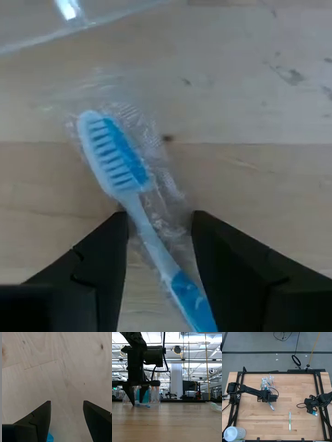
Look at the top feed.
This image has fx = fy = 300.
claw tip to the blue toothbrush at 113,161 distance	31 mm
